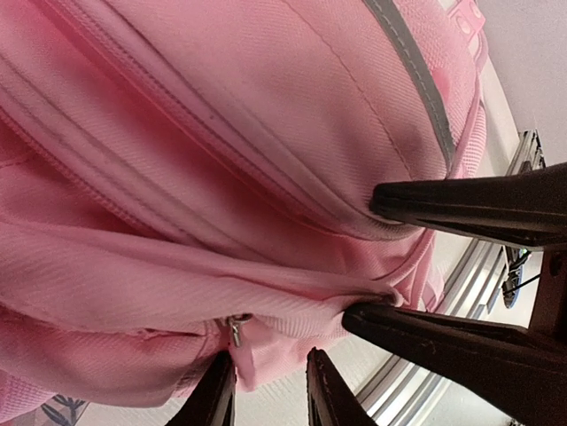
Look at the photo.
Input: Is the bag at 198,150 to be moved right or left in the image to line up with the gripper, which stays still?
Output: right
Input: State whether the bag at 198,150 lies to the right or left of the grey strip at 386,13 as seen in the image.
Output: left
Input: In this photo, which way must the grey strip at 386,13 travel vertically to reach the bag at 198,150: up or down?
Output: down
